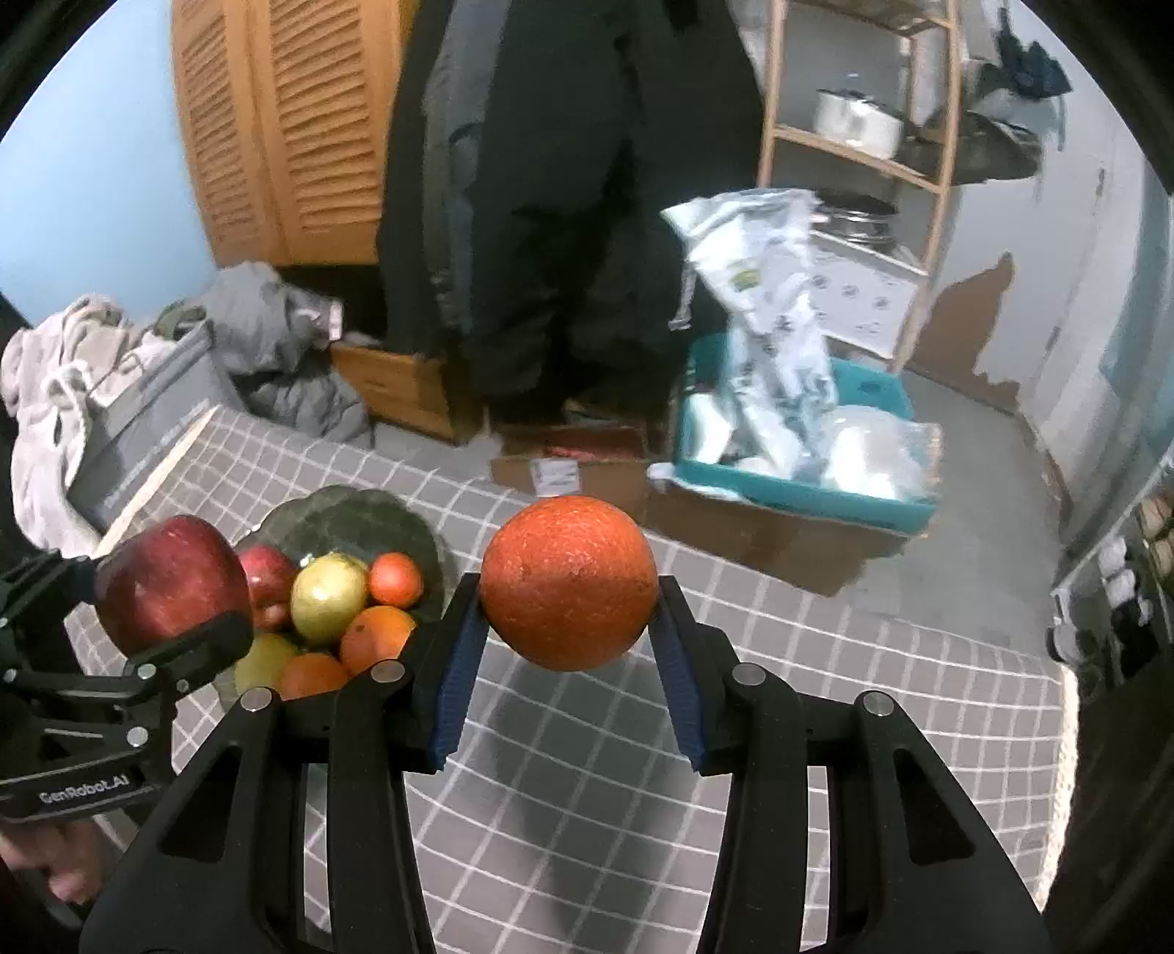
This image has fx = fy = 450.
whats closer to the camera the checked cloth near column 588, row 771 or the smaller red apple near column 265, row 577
checked cloth
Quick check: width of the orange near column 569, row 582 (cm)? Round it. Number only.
4
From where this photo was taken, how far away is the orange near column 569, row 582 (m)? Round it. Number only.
0.09
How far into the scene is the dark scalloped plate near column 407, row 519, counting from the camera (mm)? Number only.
375
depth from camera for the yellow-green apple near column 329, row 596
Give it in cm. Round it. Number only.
30
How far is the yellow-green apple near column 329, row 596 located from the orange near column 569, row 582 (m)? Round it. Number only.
0.28
